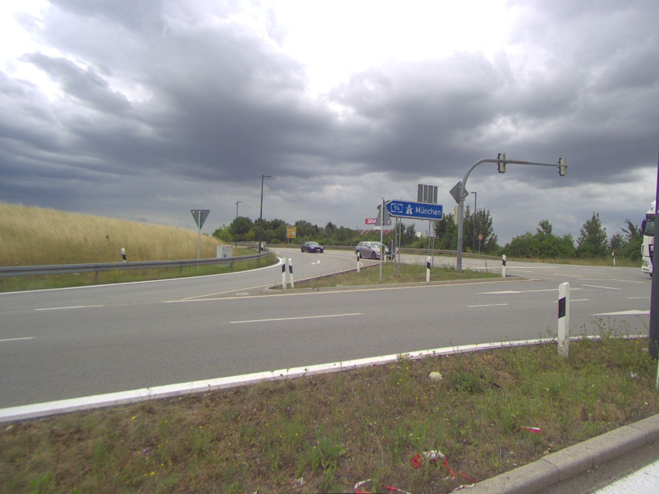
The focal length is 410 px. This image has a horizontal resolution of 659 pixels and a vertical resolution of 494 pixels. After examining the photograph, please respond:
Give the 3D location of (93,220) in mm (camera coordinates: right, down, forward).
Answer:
(-16678, -1801, 29725)

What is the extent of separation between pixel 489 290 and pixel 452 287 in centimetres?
121

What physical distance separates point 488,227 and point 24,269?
4676 centimetres

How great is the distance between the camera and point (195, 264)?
938 inches

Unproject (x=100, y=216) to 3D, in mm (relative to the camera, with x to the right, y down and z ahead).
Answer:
(-17006, -2178, 31221)

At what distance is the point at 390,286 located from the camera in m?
13.8

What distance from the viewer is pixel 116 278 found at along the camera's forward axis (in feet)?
54.7

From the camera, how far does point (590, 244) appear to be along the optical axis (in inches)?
1636

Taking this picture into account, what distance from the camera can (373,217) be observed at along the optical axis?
1678 centimetres

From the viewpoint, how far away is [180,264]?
23550mm

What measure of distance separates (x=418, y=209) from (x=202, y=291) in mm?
11088

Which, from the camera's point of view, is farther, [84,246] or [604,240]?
[604,240]

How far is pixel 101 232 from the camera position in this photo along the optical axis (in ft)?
80.5

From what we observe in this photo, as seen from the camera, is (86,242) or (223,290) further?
(86,242)

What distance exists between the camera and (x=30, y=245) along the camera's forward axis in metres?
20.0

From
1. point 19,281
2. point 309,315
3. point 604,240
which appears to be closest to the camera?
point 309,315

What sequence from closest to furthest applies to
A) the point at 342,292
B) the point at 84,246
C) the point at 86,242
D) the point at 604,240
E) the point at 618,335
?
the point at 618,335 → the point at 342,292 → the point at 84,246 → the point at 86,242 → the point at 604,240

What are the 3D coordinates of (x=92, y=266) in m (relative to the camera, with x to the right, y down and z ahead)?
(-9.15, 0.74, 16.25)

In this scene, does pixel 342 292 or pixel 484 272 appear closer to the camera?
pixel 342 292

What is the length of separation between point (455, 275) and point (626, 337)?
11.5 meters

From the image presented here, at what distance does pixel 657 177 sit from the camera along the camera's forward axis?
5.06m

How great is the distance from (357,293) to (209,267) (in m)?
11.7

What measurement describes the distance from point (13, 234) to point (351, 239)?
60586 millimetres
